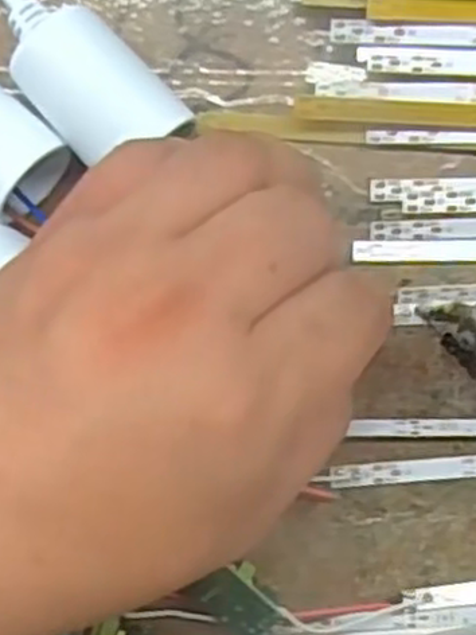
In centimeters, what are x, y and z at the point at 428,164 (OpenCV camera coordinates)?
(5.3, -4.2, 25.4)

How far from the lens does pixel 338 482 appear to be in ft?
0.842

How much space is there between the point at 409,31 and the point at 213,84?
0.184 ft

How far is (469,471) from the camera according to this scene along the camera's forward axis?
25.4 centimetres

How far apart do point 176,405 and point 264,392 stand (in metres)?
0.017

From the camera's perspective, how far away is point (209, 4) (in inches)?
10.23

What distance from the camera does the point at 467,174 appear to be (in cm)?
25.2

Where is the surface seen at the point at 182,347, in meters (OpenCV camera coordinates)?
(-0.010, 0.006, 0.175)

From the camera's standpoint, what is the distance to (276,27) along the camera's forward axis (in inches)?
10.13

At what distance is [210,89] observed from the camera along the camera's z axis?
0.261 metres

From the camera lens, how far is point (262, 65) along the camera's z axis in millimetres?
259

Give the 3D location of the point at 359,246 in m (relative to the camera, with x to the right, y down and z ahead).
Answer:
(0.034, -0.020, 0.255)

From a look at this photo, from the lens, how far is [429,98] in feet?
0.804

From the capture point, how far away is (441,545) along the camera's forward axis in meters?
0.258
